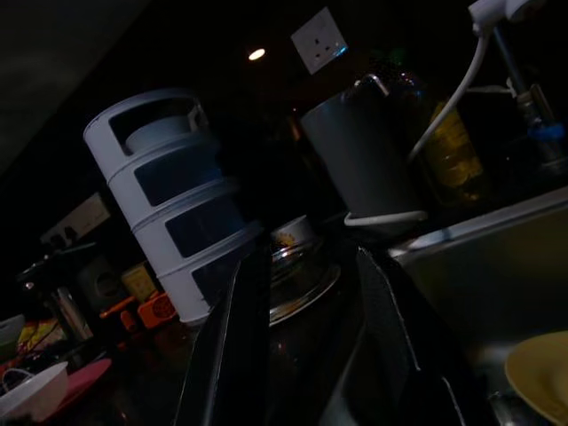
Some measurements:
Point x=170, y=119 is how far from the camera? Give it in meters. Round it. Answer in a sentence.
Looking through the camera, point x=170, y=119 is about 0.67 m away.
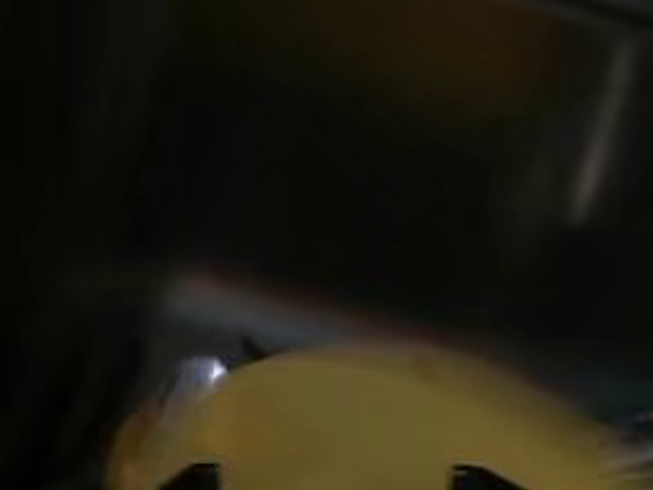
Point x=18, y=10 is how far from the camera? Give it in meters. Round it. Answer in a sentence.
Looking through the camera, point x=18, y=10 is about 0.29 m away.
